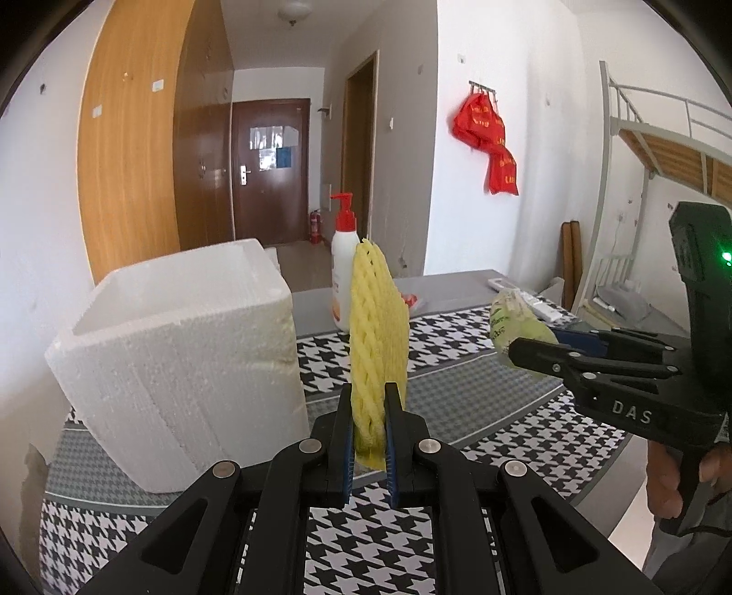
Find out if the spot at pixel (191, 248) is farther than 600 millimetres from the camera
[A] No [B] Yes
B
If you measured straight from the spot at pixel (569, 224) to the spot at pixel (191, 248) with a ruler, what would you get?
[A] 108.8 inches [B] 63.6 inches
A
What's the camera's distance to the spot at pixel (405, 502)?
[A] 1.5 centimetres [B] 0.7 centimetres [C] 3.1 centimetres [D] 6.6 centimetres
D
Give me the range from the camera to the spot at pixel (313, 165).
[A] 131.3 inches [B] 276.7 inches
A
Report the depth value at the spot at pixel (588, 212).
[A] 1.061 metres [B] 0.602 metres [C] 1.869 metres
C
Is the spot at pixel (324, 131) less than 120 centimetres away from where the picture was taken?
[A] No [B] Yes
A
